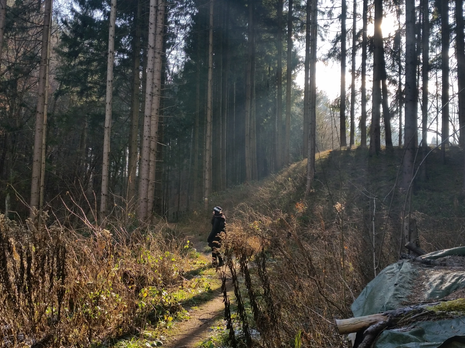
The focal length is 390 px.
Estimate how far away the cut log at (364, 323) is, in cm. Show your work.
Edges: (337, 326), (387, 318)
Actual size ≈ 37.8 cm
Size in the image = √((387 − 337)² + (326 − 318)²) = 51 px
Distance from the camera = focal length × actual size ÷ size in the image = 390 × 37.8 ÷ 51 = 289.1 cm
